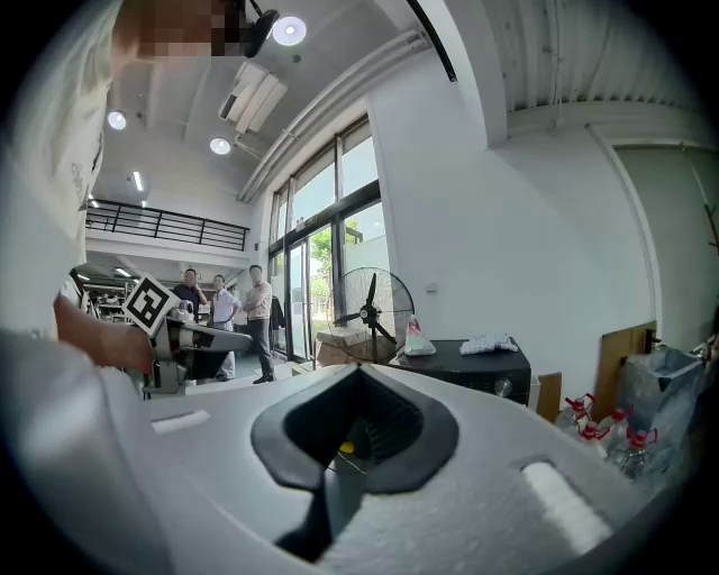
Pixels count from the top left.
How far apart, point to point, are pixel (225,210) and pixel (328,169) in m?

3.38 m

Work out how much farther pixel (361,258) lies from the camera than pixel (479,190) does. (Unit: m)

1.10 m

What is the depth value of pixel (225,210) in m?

3.82 m

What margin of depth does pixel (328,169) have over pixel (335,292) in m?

0.51 m

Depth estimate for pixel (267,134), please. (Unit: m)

3.08 m

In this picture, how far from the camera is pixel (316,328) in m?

2.69 m

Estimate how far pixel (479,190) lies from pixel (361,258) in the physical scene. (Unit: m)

1.50 m

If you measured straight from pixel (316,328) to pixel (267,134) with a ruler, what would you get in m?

4.69 m

